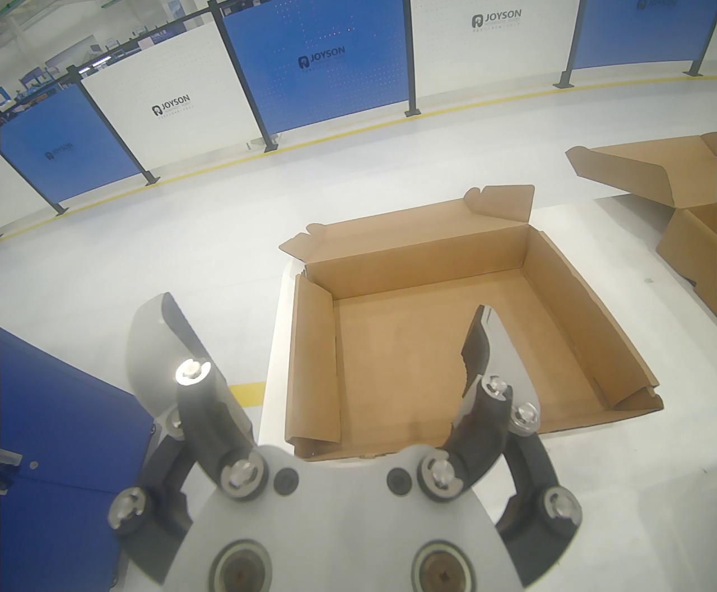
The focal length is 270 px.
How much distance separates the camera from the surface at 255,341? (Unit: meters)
1.317 m.
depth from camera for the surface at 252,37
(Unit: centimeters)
196.9 cm.
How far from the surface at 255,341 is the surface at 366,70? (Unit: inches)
94.9 in.
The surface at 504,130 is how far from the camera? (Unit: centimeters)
200.1 cm.
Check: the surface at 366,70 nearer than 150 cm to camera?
No.
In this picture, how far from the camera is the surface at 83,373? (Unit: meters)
0.861 m.
